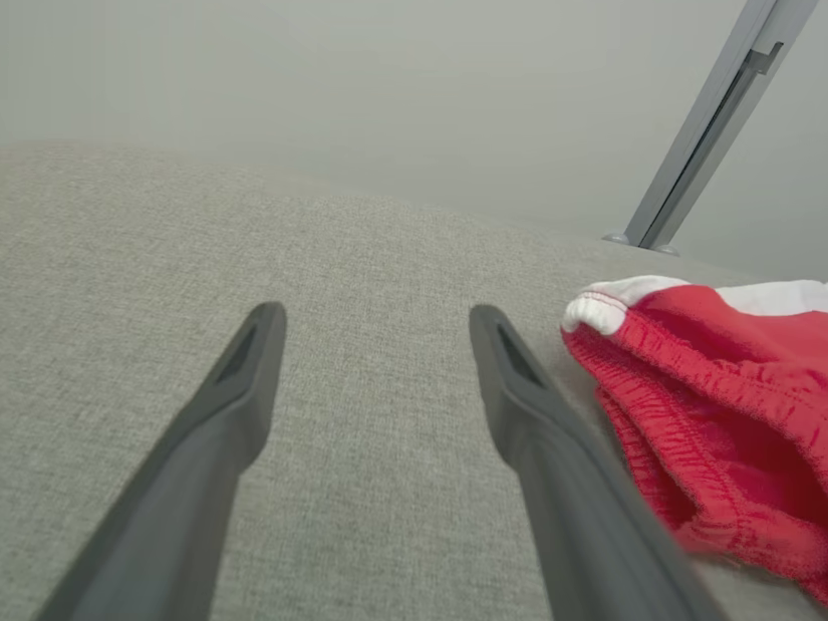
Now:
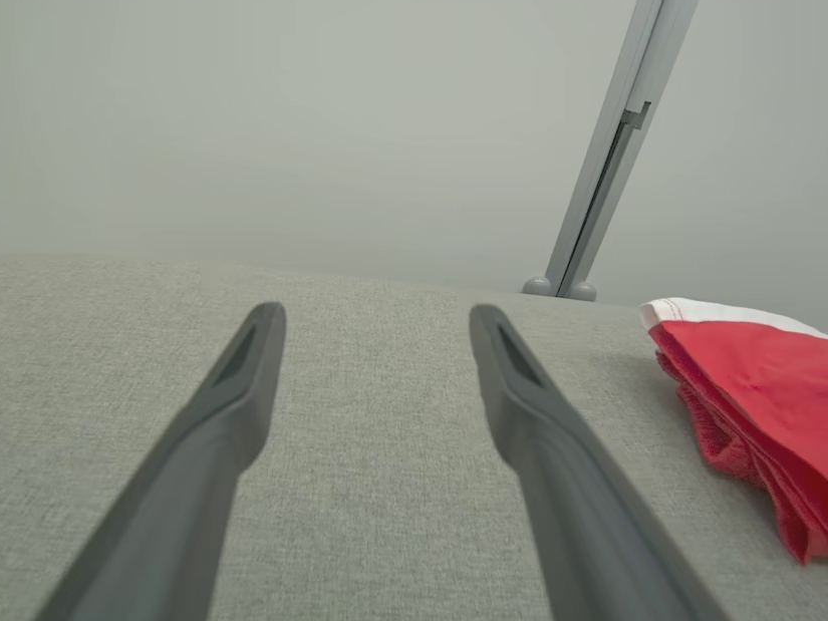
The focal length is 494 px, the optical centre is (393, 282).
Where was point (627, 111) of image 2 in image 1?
[754, 52]
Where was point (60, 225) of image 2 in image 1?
[116, 128]
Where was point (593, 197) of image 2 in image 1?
[694, 148]
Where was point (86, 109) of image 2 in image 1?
[150, 1]
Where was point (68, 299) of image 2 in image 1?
[121, 186]
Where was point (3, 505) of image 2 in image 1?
[32, 395]
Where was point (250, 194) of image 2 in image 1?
[314, 110]
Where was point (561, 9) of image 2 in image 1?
out of view
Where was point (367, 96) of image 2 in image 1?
[456, 7]
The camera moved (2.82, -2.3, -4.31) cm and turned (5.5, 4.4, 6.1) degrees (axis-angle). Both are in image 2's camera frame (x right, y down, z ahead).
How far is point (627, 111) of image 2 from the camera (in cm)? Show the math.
In image 1: (754, 52)
Lens distortion: too large to triangulate
Depth by eye ≈ 62.9 cm
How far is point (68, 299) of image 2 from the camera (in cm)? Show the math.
In image 1: (121, 186)
Lens distortion: small
Without the rotation = (121, 186) rotated by (-5.5, -4.4, -6.1) degrees = (66, 263)
Parallax in y = 263 - 299 = -36 px
Pixels from centre = 263 - 282 = -19 px
Depth = (focal length · move down - pixels from centre · move ahead) / parallax = (494 · (-2.3) - (-19) · (-4.31)) / (-36) = (-1136.2 - 81.89) / (-36) = -1218.09 / (-36) = 33.8 cm
